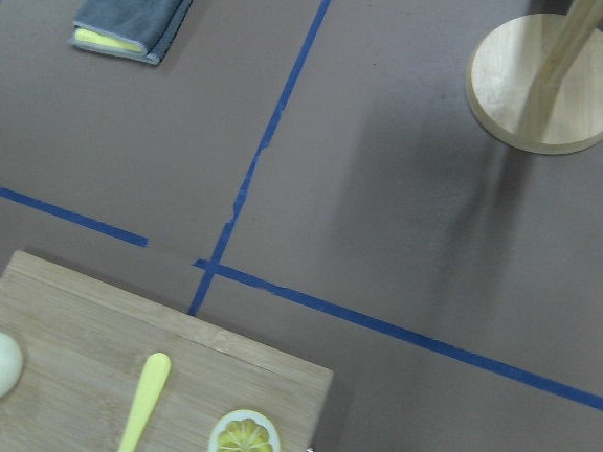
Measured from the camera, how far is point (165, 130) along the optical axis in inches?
20.21

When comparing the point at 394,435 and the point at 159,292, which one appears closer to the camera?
the point at 394,435

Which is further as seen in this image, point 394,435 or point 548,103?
point 548,103

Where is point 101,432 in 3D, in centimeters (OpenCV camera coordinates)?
(-16.9, 17.5, 41.5)

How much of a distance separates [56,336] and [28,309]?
4.1 cm

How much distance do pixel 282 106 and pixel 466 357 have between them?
0.30 metres

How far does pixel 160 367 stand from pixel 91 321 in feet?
0.27

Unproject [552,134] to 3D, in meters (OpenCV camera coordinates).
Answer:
(0.231, -0.084, 0.438)

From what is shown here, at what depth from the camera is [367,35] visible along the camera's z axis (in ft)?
1.68

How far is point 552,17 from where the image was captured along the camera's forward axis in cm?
47.1

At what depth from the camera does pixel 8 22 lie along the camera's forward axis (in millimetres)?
591

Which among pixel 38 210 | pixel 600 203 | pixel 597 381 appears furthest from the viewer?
pixel 38 210

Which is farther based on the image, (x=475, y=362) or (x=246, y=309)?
(x=246, y=309)

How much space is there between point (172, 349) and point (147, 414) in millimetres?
55

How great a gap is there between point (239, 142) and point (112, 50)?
0.19 meters

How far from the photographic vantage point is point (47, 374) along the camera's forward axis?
43.8cm

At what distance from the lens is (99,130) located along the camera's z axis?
526 mm

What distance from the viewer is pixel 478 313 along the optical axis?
0.41 metres

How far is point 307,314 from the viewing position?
43.4 cm

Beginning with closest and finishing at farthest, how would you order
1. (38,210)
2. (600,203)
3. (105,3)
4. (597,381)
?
(597,381), (600,203), (38,210), (105,3)

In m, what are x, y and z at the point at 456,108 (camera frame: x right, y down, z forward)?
(0.153, -0.116, 0.472)

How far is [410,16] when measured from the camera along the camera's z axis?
51.1 cm

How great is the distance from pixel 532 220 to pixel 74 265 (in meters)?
0.44
